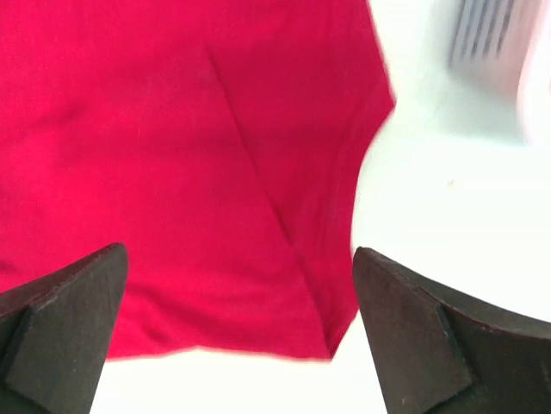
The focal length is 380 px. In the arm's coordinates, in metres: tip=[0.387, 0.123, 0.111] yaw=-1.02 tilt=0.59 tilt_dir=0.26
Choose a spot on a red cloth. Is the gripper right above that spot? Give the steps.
Red cloth: at (157, 125)
Where the gripper would land: (210, 186)
Offset right in the image ≈ -0.032 m
Offset up in the image ≈ 0.041 m
Image right, in the arm's axes = (cos(yaw), sin(yaw)) = (cos(-1.02), sin(-1.02)) = (0.523, -0.852)
Image up, in the arm's axes = (-sin(yaw), cos(yaw)) = (0.852, 0.523)
Move = offset right × image right + offset up × image up = -0.032 × (0.523, -0.852) + 0.041 × (0.852, 0.523) = (0.018, 0.049) m
Target = tip + move = (0.387, 0.123) + (0.018, 0.049) = (0.405, 0.172) m
Length of the move = √(0.018² + 0.049²) = 0.052 m
Lined up (within 0.02 m)? 0.052 ≥ 0.02, so no
